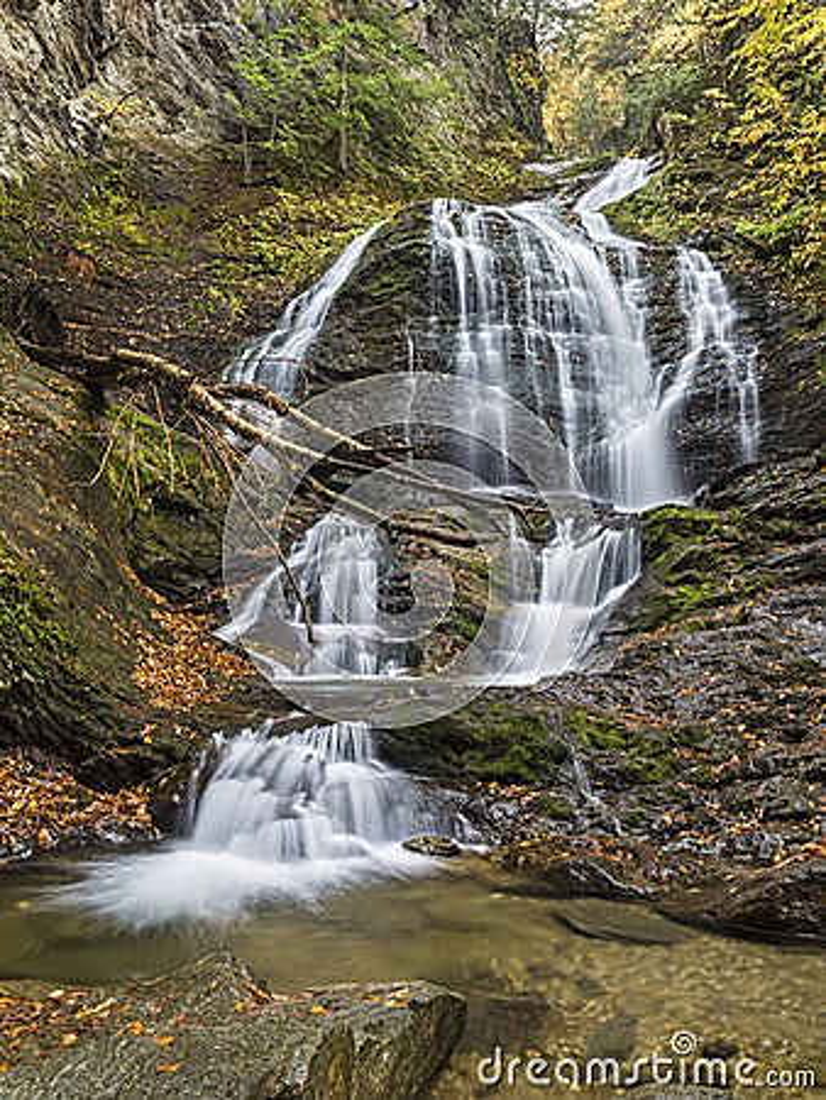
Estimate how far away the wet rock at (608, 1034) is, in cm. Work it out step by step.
Edges: (585, 1042), (637, 1042)
Actual span ≈ 20.6 cm
Span in pixels = 637 − 585 = 52 px
Focal length ≈ 820 px
Distance = focal length × actual span / span in pixels = 820 × 20.6 / 52 = 324.8 cm
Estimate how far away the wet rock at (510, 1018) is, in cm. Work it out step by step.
Edges: (466, 1020), (547, 1020)
Actual span ≈ 33.8 cm
Span in pixels = 547 − 466 = 81 px
Distance = focal length × actual span / span in pixels = 820 × 33.8 / 81 = 342.2 cm
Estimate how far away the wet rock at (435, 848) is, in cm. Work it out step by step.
Edges: (402, 844), (461, 848)
Actual span ≈ 40.7 cm
Span in pixels = √((461 − 402)² + (848 − 844)²) = 59 px
Distance = focal length × actual span / span in pixels = 820 × 40.7 / 59 = 565.7 cm
